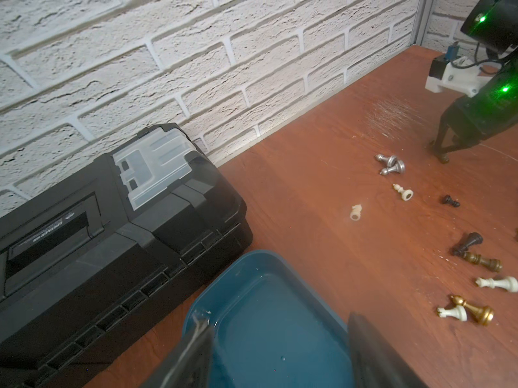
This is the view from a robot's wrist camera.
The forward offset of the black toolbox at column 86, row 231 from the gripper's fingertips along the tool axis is 0.145 meters.
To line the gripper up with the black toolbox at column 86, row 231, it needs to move 0.227 meters to the left.
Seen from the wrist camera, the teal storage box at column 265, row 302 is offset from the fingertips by 0.027 meters to the left.
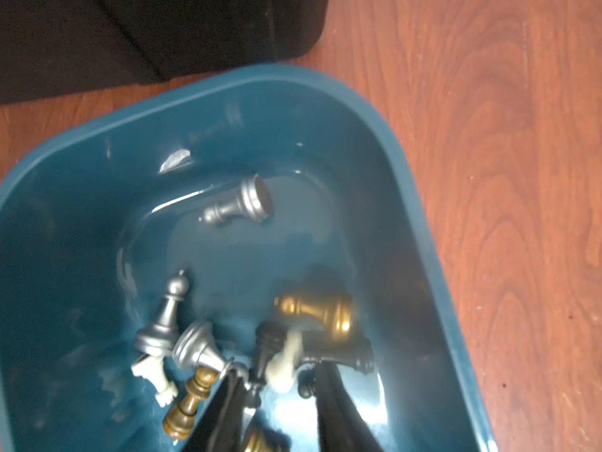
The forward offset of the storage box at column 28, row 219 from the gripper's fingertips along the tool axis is 0.035 meters.
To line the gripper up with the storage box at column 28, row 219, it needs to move 0.108 meters to the left.
